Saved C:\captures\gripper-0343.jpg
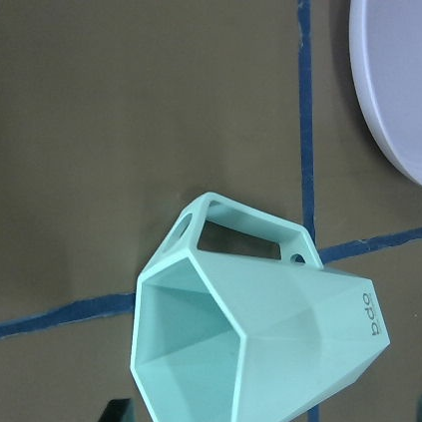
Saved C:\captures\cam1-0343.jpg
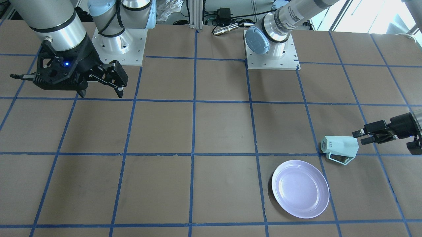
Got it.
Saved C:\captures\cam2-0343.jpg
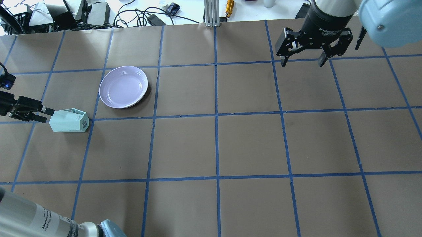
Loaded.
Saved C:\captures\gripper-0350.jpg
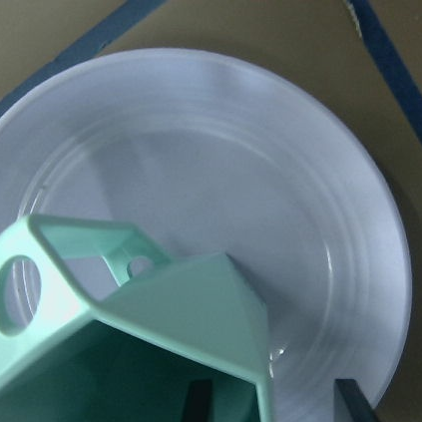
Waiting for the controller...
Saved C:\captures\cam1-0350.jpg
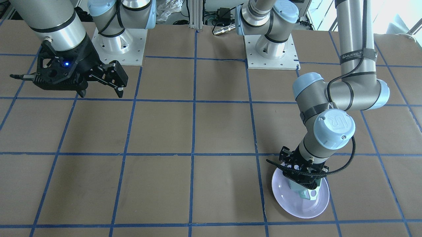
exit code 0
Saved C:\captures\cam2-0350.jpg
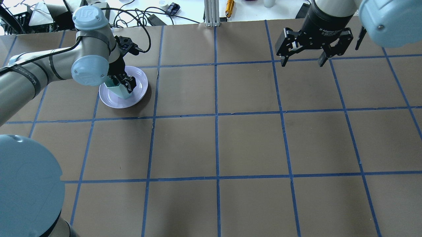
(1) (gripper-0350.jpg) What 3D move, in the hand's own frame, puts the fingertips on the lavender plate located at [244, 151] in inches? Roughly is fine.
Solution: left: 0, up: 4, forward: 2
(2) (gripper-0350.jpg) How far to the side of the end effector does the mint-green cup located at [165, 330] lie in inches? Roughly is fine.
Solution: left: 1
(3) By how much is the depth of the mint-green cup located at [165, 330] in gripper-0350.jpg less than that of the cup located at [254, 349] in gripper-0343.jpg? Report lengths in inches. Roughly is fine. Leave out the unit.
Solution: 2
